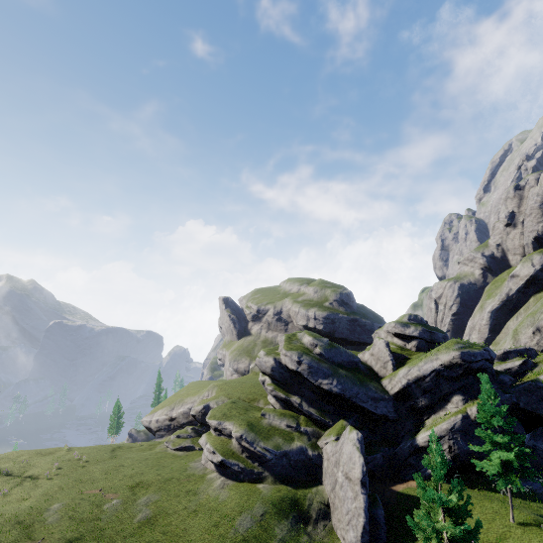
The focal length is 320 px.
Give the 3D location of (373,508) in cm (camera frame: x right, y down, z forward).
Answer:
(880, 2033, 2791)

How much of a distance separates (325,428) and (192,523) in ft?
54.9

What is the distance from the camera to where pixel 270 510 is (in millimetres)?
30301

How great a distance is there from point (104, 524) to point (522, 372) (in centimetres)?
4520

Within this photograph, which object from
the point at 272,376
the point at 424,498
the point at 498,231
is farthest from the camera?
the point at 498,231

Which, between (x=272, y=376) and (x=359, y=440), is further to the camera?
(x=272, y=376)

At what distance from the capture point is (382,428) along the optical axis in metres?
38.6

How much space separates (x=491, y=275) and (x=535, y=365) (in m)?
41.0

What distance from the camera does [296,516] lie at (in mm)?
30433

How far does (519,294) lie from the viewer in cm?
6005

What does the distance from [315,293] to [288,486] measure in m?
43.9

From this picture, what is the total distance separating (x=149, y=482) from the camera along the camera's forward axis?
35.3 m

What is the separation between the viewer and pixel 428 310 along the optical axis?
248 feet

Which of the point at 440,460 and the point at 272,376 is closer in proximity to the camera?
the point at 440,460

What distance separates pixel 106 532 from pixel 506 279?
7609 centimetres

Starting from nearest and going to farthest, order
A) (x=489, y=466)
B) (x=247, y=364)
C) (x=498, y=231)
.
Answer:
1. (x=489, y=466)
2. (x=247, y=364)
3. (x=498, y=231)

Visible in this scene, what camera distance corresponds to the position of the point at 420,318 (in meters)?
47.3

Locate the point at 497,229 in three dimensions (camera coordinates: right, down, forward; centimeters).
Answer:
(5428, -1004, 7312)

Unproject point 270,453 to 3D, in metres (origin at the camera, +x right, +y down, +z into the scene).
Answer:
(-0.05, 19.58, 35.29)

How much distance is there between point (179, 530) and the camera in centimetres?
2875

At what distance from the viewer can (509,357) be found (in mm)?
38715

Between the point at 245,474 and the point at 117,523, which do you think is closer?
the point at 117,523

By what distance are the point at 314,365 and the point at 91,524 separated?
25107 millimetres
